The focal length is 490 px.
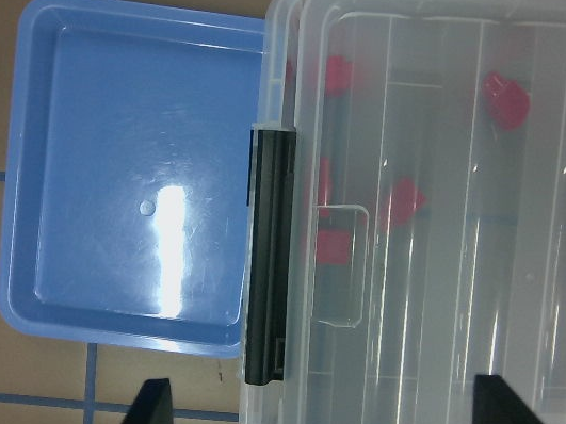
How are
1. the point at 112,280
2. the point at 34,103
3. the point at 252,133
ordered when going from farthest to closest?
the point at 112,280
the point at 34,103
the point at 252,133

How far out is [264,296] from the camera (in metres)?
0.32

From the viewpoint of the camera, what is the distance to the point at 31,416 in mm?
513

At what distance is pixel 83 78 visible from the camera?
1.568 ft

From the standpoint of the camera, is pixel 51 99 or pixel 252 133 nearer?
pixel 252 133

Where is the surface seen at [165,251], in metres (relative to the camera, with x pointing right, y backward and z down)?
(-0.117, -0.494, 0.040)

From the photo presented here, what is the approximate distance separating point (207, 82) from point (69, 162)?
157mm

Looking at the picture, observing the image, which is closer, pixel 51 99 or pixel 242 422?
pixel 242 422

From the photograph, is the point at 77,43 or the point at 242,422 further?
the point at 77,43

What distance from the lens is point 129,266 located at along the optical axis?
0.49m

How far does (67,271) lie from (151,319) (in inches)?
3.81

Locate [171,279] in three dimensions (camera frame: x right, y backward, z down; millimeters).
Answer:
(-112, -497, 68)

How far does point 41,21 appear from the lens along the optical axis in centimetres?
45.0

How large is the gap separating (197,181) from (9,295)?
0.21 m

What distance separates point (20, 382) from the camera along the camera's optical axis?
50.9cm

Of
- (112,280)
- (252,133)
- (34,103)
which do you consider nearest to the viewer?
(252,133)

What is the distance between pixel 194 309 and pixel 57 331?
131 mm

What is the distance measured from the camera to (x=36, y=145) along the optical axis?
472 mm

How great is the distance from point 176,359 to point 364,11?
1.224 ft

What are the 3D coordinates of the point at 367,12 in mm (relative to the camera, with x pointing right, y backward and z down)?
(57, -337, -136)

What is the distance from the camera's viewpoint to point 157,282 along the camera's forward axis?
49.7 centimetres

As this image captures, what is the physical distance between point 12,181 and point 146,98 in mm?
146

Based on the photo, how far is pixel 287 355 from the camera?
0.33m
